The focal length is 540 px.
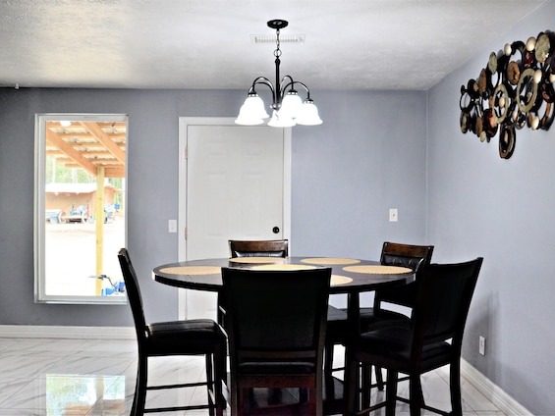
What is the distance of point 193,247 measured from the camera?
184 inches

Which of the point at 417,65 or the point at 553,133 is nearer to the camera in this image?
the point at 553,133

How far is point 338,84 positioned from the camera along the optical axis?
14.7ft

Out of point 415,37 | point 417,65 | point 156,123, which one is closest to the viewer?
point 415,37

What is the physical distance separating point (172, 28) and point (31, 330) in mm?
3051

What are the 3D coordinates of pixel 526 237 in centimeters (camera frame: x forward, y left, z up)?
(285, -132, -16)

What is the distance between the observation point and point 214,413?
289cm

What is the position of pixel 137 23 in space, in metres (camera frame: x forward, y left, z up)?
(2.96, 0.77, 1.01)

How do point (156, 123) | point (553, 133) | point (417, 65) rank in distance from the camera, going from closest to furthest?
point (553, 133) → point (417, 65) → point (156, 123)

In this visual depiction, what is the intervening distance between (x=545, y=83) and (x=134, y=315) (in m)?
2.25

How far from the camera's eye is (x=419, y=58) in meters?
3.66

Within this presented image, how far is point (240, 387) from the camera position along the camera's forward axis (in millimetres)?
2085

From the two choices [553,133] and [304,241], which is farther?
[304,241]

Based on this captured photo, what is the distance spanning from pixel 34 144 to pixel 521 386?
4143 millimetres

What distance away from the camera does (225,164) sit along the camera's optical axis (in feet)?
15.4

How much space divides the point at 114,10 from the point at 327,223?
102 inches

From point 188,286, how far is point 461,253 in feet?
7.47

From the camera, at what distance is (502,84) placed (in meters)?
3.04

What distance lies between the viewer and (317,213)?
472 cm

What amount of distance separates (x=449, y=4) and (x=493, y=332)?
1901 mm

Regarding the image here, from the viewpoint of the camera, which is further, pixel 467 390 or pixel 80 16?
pixel 467 390

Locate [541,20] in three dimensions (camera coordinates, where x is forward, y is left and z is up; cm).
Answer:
(267, -131, 93)

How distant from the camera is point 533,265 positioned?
2745 mm
